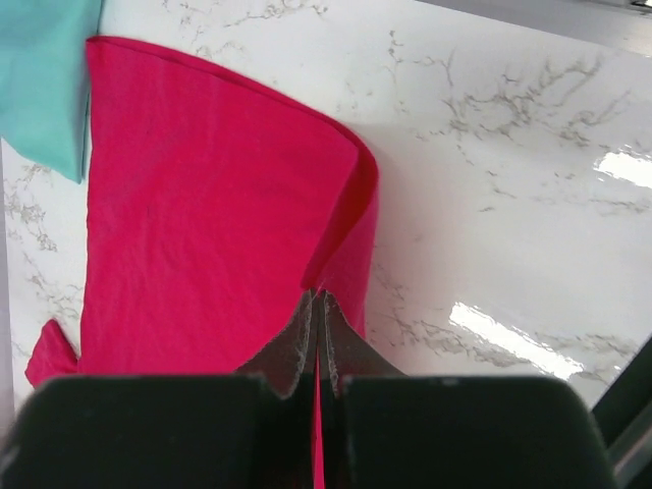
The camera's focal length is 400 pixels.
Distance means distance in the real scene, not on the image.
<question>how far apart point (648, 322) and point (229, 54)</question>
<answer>12.9 inches</answer>
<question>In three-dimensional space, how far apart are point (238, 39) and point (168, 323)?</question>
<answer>11.3 inches</answer>
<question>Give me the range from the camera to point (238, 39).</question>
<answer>11.8 inches</answer>
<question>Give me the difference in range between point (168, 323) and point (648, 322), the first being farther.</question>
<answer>8.4 inches</answer>
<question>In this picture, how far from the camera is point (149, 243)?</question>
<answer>16.1 inches</answer>
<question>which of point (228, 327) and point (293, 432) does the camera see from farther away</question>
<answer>Point (228, 327)</answer>
